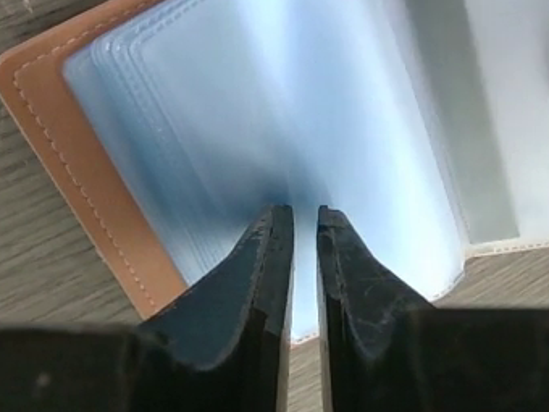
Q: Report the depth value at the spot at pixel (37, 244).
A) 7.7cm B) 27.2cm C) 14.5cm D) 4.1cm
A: C) 14.5cm
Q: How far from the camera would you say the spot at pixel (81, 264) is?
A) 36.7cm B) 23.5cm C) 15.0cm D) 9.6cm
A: C) 15.0cm
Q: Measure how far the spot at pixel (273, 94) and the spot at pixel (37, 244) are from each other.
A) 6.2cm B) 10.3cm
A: A) 6.2cm
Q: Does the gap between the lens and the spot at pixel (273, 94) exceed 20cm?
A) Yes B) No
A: B) No
